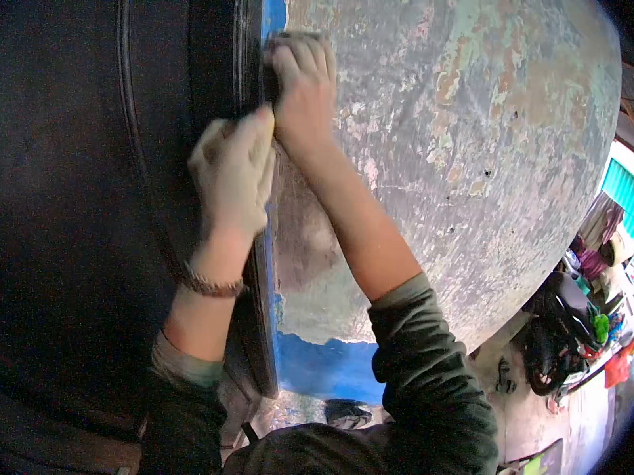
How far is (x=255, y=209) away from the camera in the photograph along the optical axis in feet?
0.667

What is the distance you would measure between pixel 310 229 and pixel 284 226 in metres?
0.046

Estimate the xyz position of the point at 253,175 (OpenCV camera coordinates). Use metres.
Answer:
(-0.051, -0.050, 0.190)

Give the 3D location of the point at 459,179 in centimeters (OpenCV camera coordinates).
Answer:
(20.0, -7.8, 29.2)

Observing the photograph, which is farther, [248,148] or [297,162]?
[297,162]

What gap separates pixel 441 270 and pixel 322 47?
39.5cm

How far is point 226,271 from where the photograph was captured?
0.196 metres

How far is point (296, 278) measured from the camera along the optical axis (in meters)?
0.493

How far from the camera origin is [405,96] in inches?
9.52

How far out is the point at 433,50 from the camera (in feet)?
0.637

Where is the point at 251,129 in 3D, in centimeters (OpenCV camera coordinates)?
(-5.3, -8.8, 18.1)

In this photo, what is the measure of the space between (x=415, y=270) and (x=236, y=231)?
0.644ft

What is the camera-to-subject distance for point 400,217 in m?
0.352

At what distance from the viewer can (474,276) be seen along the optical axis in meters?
0.392

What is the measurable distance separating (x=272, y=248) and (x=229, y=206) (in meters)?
0.276

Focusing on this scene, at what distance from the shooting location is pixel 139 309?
0.627 feet

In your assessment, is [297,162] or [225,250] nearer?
[225,250]

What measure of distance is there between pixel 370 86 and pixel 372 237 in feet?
0.583

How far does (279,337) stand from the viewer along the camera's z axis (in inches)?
27.23

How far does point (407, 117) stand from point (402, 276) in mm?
188
